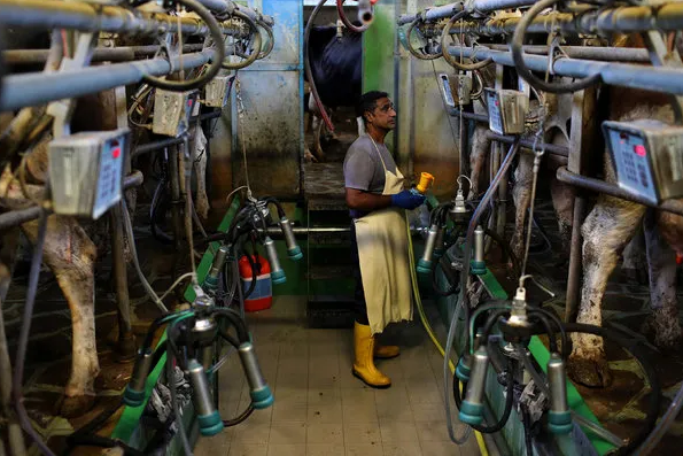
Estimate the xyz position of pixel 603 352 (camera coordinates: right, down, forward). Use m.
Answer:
(1.44, 0.68, 3.96)

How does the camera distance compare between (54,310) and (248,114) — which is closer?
(54,310)

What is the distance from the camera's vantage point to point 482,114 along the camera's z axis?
19.5ft

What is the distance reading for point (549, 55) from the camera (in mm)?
2786

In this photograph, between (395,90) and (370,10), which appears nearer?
(370,10)

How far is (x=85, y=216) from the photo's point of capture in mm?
1945

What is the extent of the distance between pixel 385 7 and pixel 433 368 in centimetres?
391

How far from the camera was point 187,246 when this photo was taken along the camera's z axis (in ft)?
19.6

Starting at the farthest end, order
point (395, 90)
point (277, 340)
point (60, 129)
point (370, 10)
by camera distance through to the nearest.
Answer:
point (395, 90) → point (277, 340) → point (370, 10) → point (60, 129)

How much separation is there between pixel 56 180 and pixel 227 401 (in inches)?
142

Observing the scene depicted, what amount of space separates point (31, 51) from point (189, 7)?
836 mm

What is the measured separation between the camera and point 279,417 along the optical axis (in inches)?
197

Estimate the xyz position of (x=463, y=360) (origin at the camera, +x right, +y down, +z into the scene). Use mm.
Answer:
(509, 552, 3007)

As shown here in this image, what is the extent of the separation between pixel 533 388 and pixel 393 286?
198 cm

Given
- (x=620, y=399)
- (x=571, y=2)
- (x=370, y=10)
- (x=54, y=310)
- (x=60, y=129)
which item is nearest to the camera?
(x=60, y=129)

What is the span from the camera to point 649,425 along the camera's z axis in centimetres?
291

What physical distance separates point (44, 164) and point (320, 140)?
255 inches

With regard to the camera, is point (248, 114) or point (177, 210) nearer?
point (177, 210)

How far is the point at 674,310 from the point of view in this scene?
4339mm

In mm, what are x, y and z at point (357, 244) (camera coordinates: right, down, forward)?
(121, 121, 5415)

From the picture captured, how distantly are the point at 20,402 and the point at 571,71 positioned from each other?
2.22 m

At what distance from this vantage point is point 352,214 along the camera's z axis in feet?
18.3

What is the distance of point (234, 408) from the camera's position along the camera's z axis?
514cm
